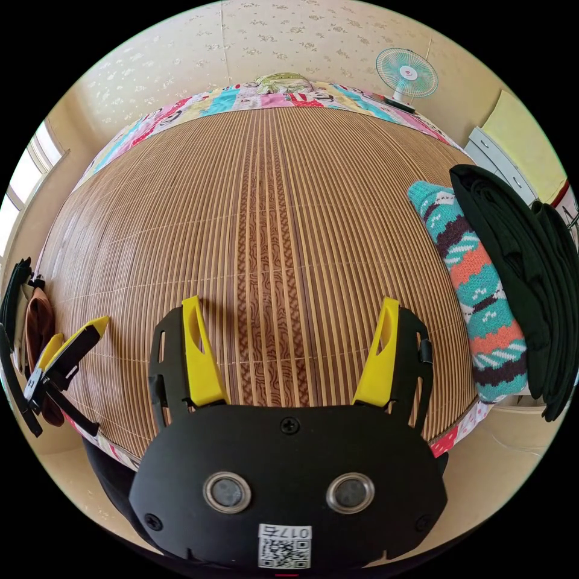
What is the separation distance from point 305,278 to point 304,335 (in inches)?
1.99

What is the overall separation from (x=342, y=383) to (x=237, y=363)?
0.089m

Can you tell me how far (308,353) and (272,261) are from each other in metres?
0.089

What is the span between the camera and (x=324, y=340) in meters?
0.139

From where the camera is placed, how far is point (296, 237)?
0.545 feet

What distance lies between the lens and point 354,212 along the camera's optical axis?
0.176 m

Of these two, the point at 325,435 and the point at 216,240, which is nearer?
the point at 325,435

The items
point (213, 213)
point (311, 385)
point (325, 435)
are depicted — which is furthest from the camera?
point (213, 213)

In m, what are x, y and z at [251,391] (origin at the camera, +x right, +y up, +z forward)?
(-0.032, -0.080, 0.126)

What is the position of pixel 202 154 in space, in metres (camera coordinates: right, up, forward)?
(-0.158, 0.254, 0.219)

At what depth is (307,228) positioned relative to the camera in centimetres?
16.9

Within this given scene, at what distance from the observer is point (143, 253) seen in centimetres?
16.0

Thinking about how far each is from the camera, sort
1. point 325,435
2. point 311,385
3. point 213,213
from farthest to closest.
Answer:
point 213,213
point 311,385
point 325,435

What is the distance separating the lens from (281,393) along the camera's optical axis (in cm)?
12.6

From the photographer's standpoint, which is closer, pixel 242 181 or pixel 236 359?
pixel 236 359

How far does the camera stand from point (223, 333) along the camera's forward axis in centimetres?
13.8

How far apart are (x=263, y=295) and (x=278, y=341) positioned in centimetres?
4.2

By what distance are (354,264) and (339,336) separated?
0.235 ft

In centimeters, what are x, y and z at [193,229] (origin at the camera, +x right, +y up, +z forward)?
(-11.1, 7.5, 16.9)

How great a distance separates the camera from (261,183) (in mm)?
188

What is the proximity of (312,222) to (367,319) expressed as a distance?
4.48 inches

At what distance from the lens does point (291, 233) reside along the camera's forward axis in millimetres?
167
